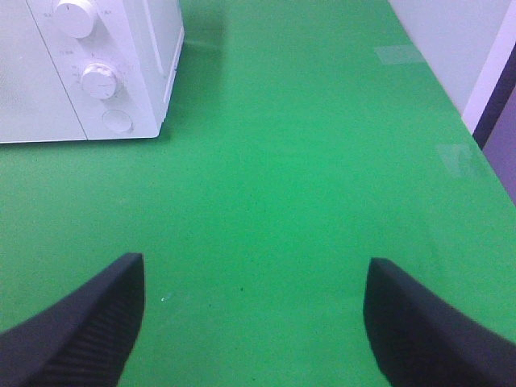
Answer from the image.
Aiming the tool tip at the round button at (76, 16) without moving forward requires 16.7 centimeters to the left and 7.8 centimeters up.
In image space, the end effector points at the microwave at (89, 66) after moving up.
The lateral move that lines the hand up with the microwave is 17.7 centimeters to the left.
